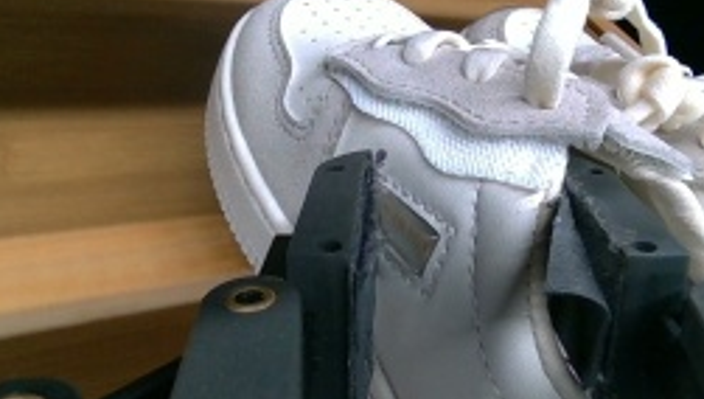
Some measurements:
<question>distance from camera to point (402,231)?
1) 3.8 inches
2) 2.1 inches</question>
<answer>1</answer>
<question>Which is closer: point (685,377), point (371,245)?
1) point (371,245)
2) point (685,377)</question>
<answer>2</answer>
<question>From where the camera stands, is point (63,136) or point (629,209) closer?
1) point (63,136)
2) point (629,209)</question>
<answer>2</answer>
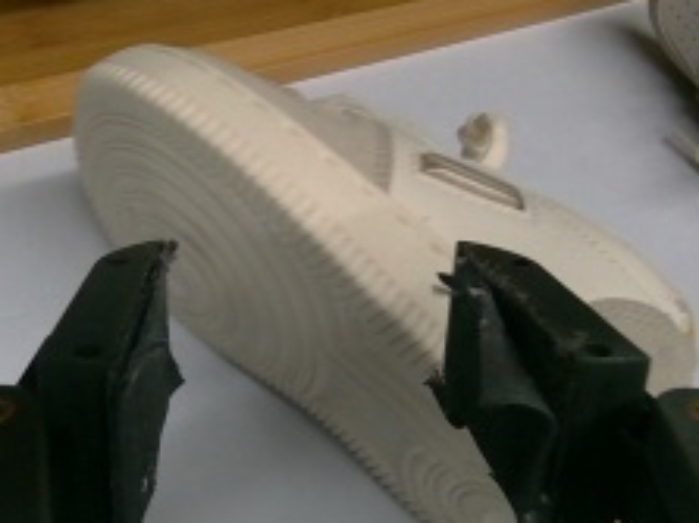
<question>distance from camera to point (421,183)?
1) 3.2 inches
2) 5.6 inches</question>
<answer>2</answer>
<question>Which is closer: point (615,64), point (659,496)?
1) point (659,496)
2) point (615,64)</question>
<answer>1</answer>
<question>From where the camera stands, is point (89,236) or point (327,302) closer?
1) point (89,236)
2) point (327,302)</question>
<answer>2</answer>
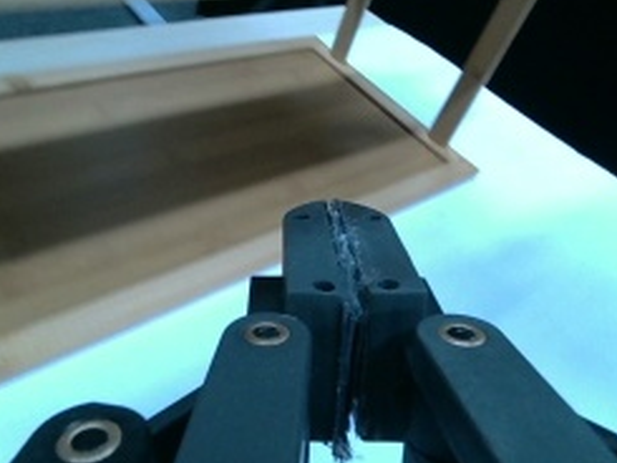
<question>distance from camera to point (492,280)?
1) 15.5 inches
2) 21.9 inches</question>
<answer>1</answer>
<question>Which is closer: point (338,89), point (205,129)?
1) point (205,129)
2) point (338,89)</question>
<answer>1</answer>
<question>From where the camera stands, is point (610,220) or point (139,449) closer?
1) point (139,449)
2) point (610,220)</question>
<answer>1</answer>
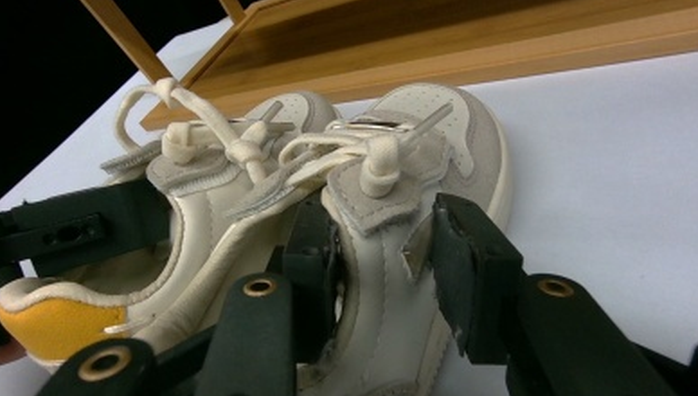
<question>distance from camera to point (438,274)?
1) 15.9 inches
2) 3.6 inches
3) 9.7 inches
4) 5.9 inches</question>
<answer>2</answer>
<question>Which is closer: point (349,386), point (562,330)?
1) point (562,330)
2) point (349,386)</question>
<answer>1</answer>
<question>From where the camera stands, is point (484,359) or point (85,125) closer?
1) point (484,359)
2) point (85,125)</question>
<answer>1</answer>
